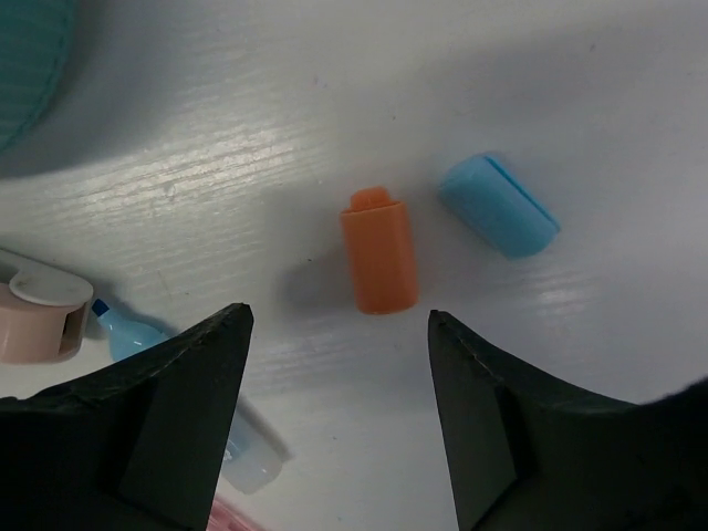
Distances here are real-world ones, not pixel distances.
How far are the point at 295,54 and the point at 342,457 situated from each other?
16.6 cm

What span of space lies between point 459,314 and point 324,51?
11.1 cm

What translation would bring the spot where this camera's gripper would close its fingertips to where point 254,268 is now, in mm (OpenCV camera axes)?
(-33, -17, 21)

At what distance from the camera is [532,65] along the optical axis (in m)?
0.151

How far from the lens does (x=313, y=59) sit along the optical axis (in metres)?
0.150

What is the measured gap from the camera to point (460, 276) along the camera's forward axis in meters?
0.172

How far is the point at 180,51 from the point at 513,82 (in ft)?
0.383

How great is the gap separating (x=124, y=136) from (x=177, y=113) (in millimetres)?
22

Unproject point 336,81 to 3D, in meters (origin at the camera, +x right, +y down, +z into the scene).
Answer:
(-0.006, -0.066, 0.152)

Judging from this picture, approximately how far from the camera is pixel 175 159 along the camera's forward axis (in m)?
0.159

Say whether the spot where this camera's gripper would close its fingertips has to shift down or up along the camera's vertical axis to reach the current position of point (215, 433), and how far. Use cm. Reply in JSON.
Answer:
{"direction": "down", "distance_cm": 2.7}

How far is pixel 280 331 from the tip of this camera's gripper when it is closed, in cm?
3.8

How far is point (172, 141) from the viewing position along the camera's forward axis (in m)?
0.157

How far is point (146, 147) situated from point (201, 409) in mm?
102

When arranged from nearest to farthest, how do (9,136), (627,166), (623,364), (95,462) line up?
1. (95,462)
2. (9,136)
3. (627,166)
4. (623,364)

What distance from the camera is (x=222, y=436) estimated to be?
12.3 cm

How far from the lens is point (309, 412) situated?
0.189 meters

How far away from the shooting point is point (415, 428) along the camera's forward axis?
0.191 meters

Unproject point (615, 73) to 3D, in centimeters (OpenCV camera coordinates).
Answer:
(9.2, -6.9, 15.1)

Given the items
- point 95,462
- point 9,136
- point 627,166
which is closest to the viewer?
point 95,462

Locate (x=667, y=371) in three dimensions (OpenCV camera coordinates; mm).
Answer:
(135, 44, 184)

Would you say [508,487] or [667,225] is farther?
[667,225]

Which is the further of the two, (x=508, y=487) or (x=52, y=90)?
(x=52, y=90)

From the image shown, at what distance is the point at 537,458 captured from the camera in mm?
61

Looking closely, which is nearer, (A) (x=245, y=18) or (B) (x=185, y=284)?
(A) (x=245, y=18)

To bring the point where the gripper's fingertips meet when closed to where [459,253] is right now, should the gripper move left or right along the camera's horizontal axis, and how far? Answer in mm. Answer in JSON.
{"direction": "right", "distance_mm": 47}

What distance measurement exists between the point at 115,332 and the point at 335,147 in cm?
11.1
